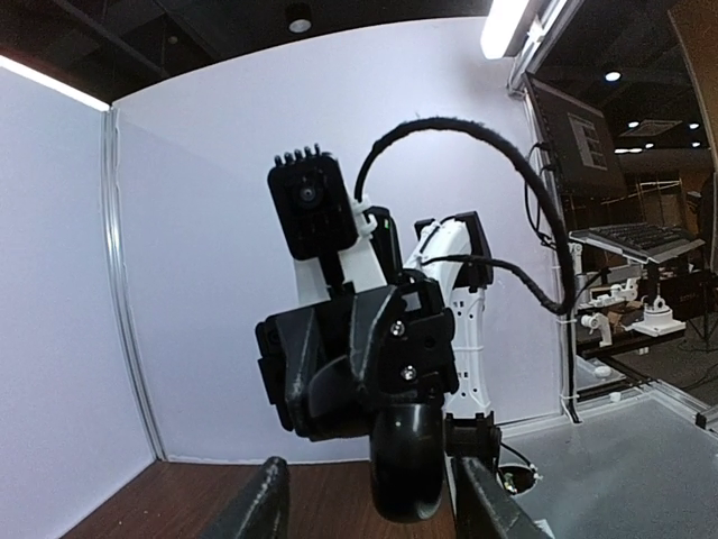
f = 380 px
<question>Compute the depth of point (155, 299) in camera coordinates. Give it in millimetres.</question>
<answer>819 millimetres</answer>
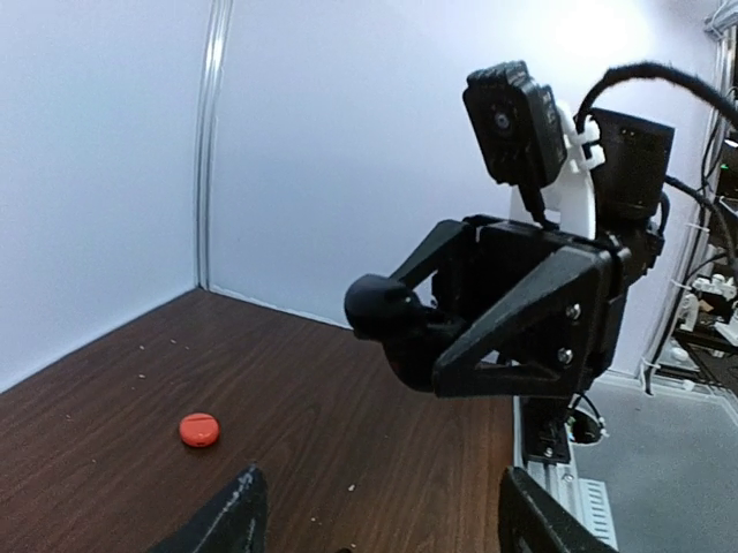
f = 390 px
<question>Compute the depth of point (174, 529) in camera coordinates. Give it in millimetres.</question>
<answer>292 millimetres</answer>
